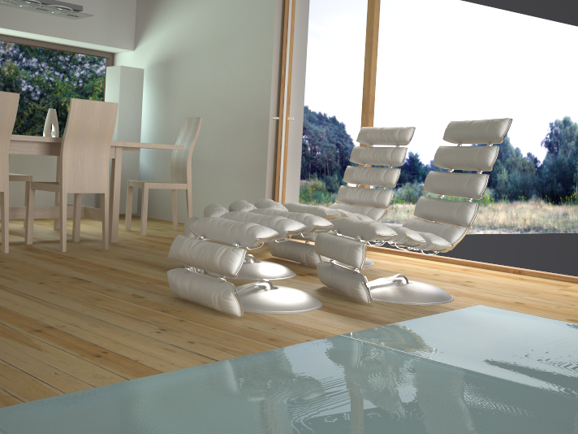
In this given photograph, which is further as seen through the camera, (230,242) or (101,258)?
(101,258)

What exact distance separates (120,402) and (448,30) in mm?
4066

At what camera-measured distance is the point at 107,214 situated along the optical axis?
5035 millimetres

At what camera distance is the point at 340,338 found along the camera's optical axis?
2.85m

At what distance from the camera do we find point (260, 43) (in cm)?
640

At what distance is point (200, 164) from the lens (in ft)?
23.1

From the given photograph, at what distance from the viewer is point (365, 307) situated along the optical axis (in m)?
3.48

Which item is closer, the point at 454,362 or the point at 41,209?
the point at 454,362

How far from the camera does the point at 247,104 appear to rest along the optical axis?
655cm

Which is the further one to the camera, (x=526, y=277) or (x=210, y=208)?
(x=526, y=277)

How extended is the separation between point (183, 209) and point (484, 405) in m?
5.39

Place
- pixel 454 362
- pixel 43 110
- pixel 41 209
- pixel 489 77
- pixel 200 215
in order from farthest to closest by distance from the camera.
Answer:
pixel 43 110 → pixel 200 215 → pixel 41 209 → pixel 489 77 → pixel 454 362

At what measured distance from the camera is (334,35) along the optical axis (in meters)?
21.5

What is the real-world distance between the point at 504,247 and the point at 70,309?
9.99 ft

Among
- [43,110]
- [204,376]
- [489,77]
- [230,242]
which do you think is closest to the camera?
[204,376]

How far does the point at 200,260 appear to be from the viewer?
3.21 metres

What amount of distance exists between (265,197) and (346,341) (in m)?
3.68

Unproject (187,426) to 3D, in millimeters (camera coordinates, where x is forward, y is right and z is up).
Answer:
(1864, -256, -528)

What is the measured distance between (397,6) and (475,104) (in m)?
1.07

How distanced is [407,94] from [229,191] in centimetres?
206

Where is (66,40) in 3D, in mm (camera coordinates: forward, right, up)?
(7290, -2267, 1803)

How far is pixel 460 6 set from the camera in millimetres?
5144

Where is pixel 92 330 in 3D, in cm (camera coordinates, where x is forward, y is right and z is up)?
(278, -75, -43)
